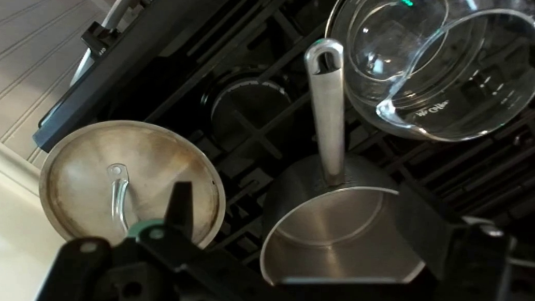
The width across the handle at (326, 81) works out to 1 inch.
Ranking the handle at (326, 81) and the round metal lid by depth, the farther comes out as the round metal lid.
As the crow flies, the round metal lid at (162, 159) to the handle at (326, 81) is 7 inches.
